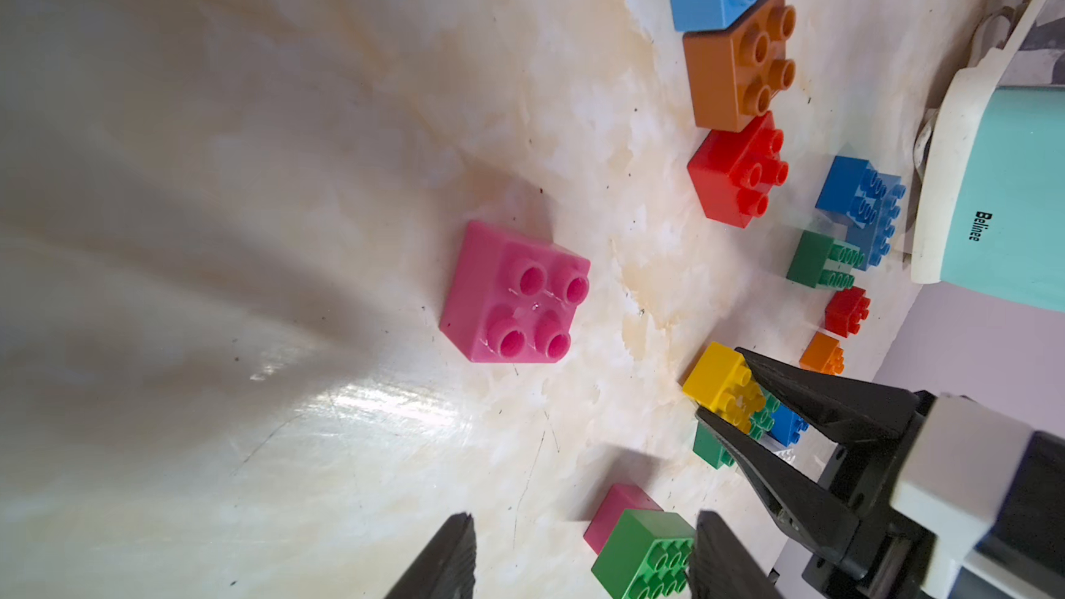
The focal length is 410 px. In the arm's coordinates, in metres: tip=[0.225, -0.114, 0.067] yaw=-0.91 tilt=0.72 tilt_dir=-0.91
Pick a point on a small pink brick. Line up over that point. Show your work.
Small pink brick: pixel (519, 281)
Going straight down, the gripper lands at: (466, 413)
Gap right in the image ≈ 0.008 m
Gap up in the image ≈ 0.049 m
Image right, in the arm's axes = (cos(yaw), sin(yaw)) = (cos(-0.91), sin(-0.91)) = (0.614, -0.790)
Image up, in the arm's axes = (-sin(yaw), cos(yaw)) = (0.790, 0.614)
Move = gap right × image right + gap up × image up = 0.008 × (0.614, -0.790) + 0.049 × (0.790, 0.614) = (0.044, 0.024) m
New position = tip + move = (0.225, -0.114) + (0.044, 0.024) = (0.269, -0.090) m
Distance to move = √(0.044² + 0.024²) = 0.050 m
Lined up before moving (within 0.02 m)? 0.050 ≥ 0.02, so no
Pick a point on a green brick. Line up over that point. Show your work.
Green brick: pixel (826, 258)
Going straight down, the gripper lands at: (466, 413)
Gap right in the image ≈ 0.233 m
Gap up in the image ≈ -0.003 m
Image right, in the arm's axes = (cos(yaw), sin(yaw)) = (cos(-0.91), sin(-0.91)) = (0.614, -0.790)
Image up, in the arm's axes = (-sin(yaw), cos(yaw)) = (0.790, 0.614)
Move = gap right × image right + gap up × image up = 0.233 × (0.614, -0.790) + (-0.003) × (0.790, 0.614) = (0.141, -0.186) m
New position = tip + move = (0.225, -0.114) + (0.141, -0.186) = (0.366, -0.300) m
Distance to move = √(0.141² + (-0.186)²) = 0.233 m
Lined up before moving (within 0.02 m)? 0.233 ≥ 0.02, so no
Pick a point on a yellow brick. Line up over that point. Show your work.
Yellow brick: pixel (719, 384)
Going straight down, the gripper lands at: (466, 413)
Gap right in the image ≈ 0.129 m
Gap up in the image ≈ -0.042 m (as if seen from straight overhead; perspective puts the point's pixel above the landing spot)
Image right, in the arm's axes = (cos(yaw), sin(yaw)) = (cos(-0.91), sin(-0.91)) = (0.614, -0.790)
Image up, in the arm's axes = (-sin(yaw), cos(yaw)) = (0.790, 0.614)
Move = gap right × image right + gap up × image up = 0.129 × (0.614, -0.790) + (-0.042) × (0.790, 0.614) = (0.046, -0.128) m
New position = tip + move = (0.225, -0.114) + (0.046, -0.128) = (0.271, -0.242) m
Distance to move = √(0.046² + (-0.128)²) = 0.136 m
Lined up before moving (within 0.02 m)? 0.136 ≥ 0.02, so no
